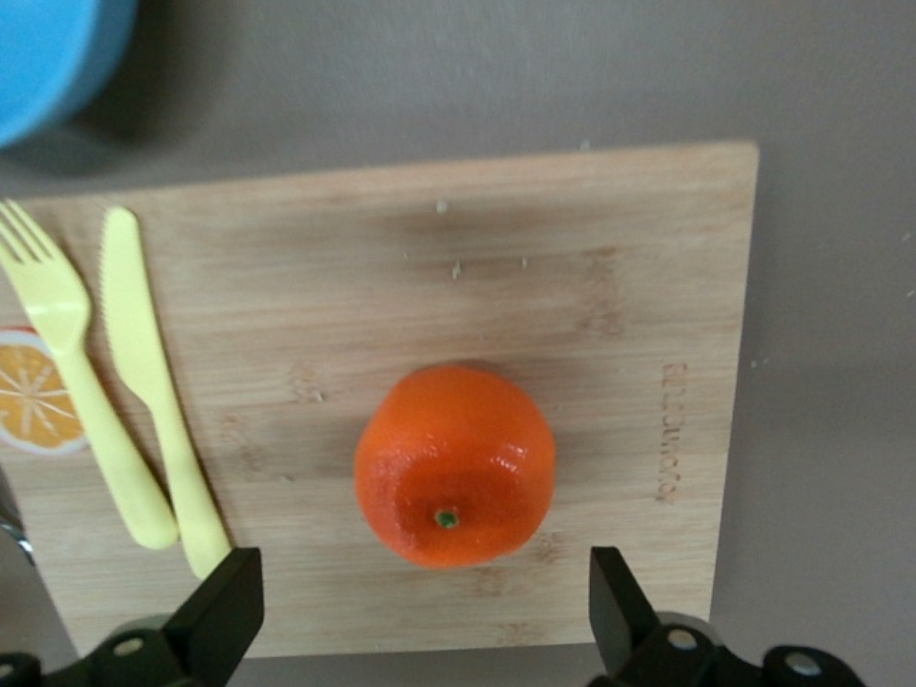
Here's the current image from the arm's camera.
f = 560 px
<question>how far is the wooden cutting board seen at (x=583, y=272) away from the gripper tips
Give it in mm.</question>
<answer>118mm</answer>
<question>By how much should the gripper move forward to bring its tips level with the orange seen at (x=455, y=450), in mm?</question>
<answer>19mm</answer>
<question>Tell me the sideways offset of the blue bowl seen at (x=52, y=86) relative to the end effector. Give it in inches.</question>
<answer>4.0in to the left</answer>
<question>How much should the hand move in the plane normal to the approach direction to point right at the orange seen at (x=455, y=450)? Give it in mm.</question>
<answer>8mm to the right / 28mm up</answer>
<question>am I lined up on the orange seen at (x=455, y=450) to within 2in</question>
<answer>Yes</answer>
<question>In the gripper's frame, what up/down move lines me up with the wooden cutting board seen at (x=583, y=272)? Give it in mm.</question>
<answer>87mm up</answer>
